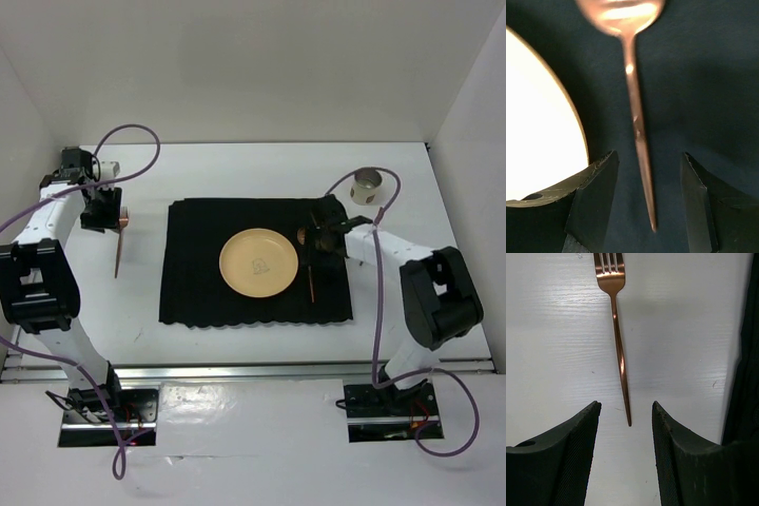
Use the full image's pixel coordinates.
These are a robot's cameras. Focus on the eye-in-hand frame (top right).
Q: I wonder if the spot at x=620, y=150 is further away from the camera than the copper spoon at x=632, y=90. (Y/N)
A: Y
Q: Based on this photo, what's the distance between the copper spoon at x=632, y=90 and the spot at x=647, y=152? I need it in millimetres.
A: That's roughly 49 millimetres.
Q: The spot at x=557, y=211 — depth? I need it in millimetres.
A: Somewhere near 63 millimetres.
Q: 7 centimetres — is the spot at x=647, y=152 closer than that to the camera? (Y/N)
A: N
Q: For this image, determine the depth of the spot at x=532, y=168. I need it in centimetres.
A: 19.7 centimetres, roughly.
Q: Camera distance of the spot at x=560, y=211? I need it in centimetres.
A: Around 6.5 centimetres.
